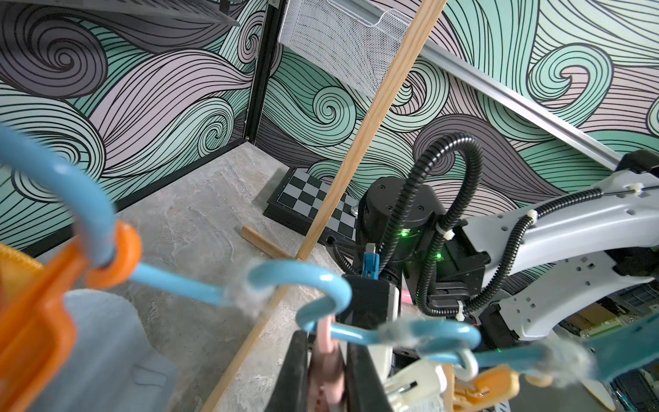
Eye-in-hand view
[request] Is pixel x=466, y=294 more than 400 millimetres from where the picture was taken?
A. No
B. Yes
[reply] A.
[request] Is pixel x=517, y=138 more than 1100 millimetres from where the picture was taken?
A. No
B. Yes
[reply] A.
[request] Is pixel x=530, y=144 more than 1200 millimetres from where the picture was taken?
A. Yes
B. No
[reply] B.
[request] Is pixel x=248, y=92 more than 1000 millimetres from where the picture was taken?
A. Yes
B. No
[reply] B.
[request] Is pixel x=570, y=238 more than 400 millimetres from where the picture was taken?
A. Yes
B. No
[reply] B.
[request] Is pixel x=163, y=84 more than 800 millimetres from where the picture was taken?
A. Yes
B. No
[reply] B.
